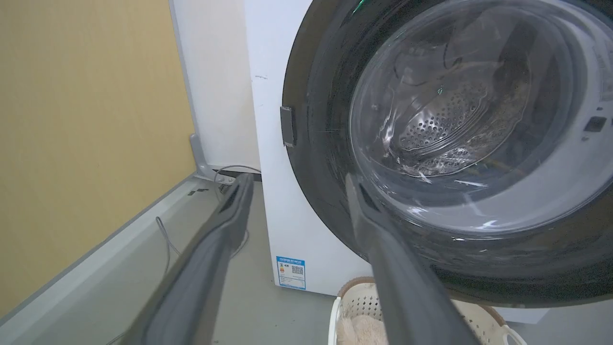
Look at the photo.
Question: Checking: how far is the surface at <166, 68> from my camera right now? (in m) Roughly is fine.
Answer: ~0.85 m

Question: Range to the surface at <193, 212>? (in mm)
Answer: ~954 mm

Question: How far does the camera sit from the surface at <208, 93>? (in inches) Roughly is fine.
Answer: ~38 in

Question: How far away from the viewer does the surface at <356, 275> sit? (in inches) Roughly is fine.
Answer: ~20 in

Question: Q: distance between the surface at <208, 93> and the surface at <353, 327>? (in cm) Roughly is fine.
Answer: ~94 cm

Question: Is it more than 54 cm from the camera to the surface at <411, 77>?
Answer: no

